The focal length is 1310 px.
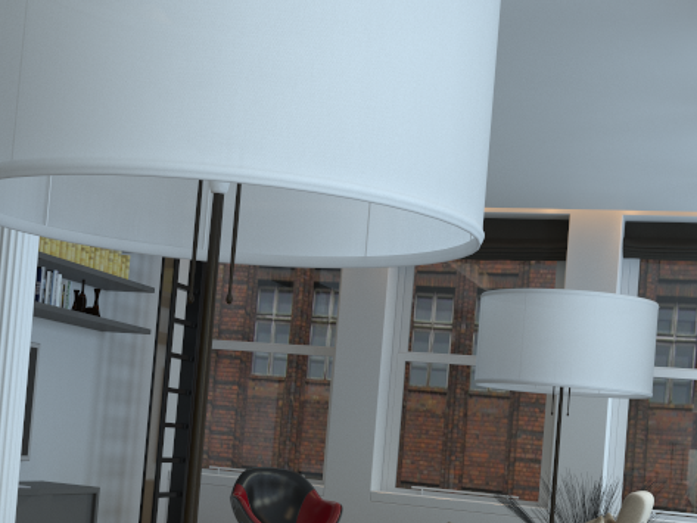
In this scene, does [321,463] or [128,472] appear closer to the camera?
[128,472]

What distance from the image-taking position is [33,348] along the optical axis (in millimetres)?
8738

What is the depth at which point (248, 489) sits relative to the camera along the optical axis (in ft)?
30.4

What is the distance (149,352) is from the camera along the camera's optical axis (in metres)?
10.7

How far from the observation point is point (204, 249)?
6.79ft

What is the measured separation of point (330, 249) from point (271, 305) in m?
9.48

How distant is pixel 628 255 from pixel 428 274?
64.4 inches

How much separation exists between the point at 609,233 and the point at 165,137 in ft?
30.5

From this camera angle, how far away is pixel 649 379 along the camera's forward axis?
17.0 feet

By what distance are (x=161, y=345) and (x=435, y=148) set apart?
843 centimetres

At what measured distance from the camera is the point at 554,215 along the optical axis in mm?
10651

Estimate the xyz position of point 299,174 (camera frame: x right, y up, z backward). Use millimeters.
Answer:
(-53, 92, -1411)

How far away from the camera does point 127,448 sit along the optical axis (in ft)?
33.9

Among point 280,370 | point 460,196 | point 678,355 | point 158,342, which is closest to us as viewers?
point 460,196

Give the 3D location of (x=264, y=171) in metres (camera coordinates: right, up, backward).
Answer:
(-0.09, 0.09, -1.40)

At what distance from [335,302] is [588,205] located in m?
2.40

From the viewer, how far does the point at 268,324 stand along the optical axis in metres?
11.5

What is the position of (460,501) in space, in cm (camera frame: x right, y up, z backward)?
(89, -192, -1041)

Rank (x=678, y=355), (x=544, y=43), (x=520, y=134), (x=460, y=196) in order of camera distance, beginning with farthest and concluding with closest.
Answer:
(x=678, y=355) → (x=520, y=134) → (x=544, y=43) → (x=460, y=196)

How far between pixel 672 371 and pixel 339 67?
942 centimetres

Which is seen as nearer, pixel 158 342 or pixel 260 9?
pixel 260 9

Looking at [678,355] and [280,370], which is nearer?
[678,355]

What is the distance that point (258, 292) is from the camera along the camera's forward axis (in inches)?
455
